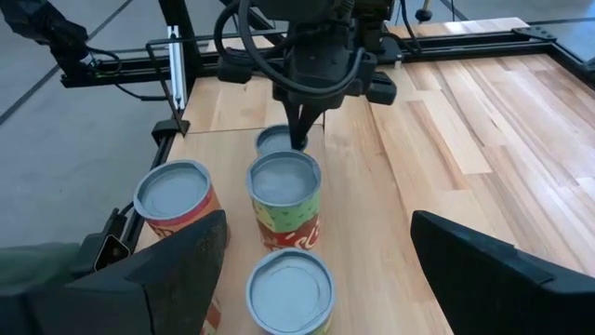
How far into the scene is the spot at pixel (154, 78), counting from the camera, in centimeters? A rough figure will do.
63
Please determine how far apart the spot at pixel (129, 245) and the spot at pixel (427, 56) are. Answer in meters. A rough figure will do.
0.62
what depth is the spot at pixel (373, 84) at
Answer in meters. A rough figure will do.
0.31
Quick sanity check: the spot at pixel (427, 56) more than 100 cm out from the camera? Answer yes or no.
no
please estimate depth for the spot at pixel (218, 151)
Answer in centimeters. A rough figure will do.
47
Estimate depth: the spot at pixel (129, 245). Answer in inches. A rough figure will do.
14
